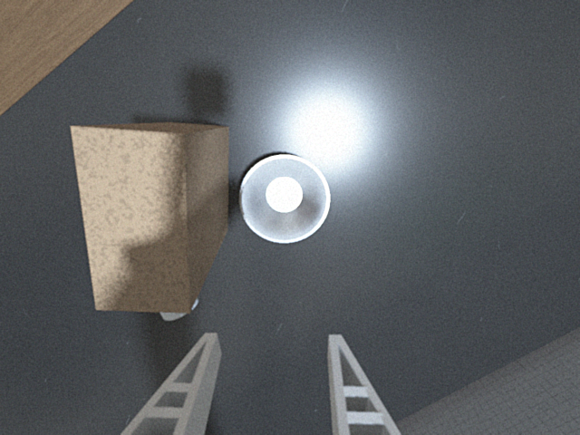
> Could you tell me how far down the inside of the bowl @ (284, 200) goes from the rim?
about 3 centimetres
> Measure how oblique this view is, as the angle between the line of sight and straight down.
about 18°
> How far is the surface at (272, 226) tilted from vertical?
about 45°
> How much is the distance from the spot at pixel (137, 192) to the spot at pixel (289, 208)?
about 21 centimetres
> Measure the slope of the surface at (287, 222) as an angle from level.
about 41°
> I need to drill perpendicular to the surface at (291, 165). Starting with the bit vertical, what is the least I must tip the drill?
about 47°
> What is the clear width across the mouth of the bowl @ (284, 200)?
about 9 centimetres
